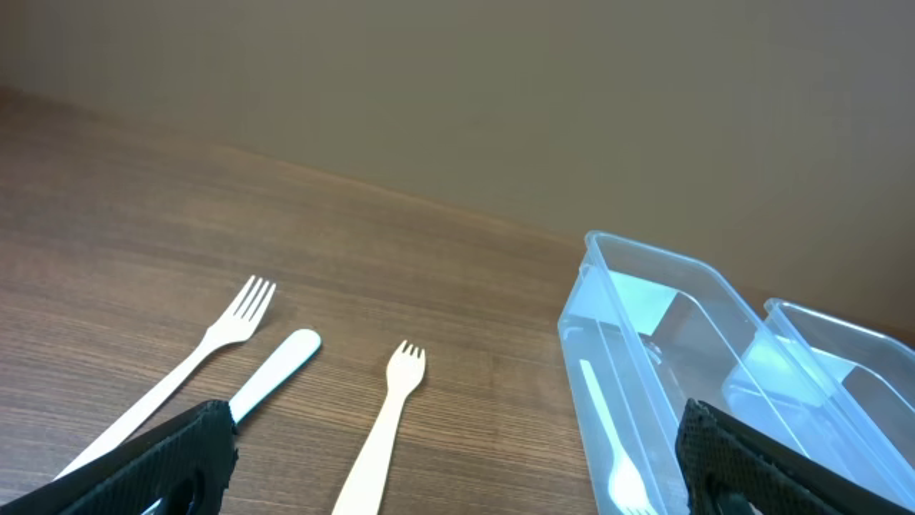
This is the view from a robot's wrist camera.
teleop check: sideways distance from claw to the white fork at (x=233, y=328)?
6.3 inches to the left
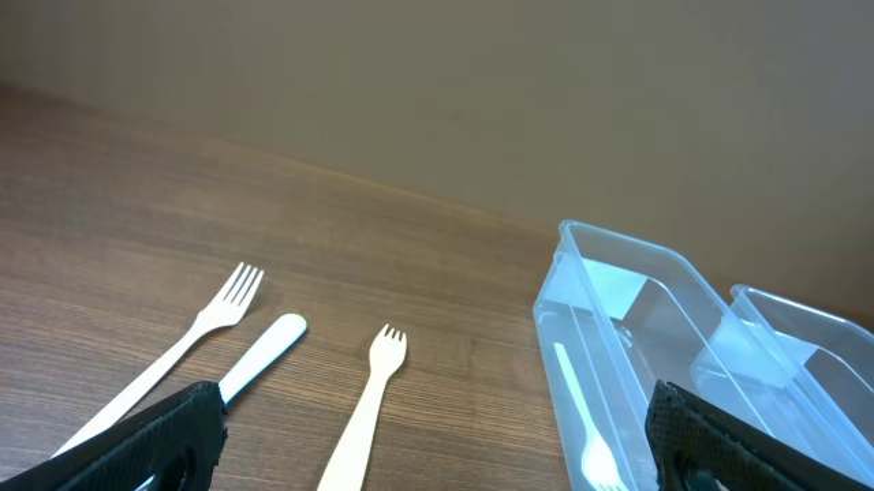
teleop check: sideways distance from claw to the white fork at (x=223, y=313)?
6.3 inches to the left
